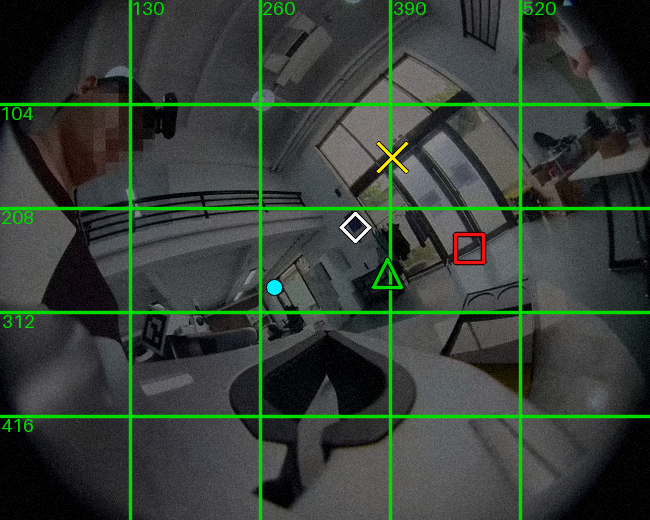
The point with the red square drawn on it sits 244 cm from the camera.
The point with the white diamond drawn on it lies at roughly 358 cm from the camera.
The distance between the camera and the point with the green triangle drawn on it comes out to 327 cm.
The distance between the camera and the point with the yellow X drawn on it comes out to 290 cm.
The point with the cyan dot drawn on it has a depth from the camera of 651 cm.
